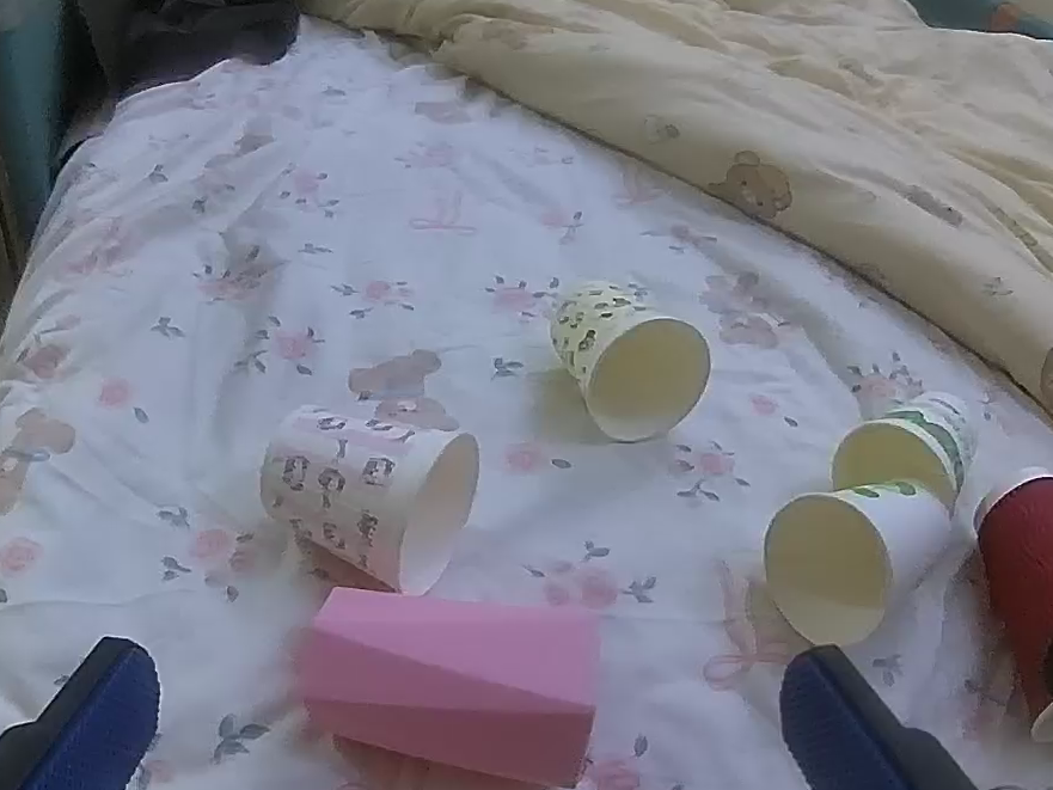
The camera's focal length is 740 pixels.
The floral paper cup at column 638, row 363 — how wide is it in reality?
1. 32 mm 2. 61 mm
2.
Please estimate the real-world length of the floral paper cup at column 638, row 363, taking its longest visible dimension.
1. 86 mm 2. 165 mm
1.
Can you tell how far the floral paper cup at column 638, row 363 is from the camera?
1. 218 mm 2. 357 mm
2.
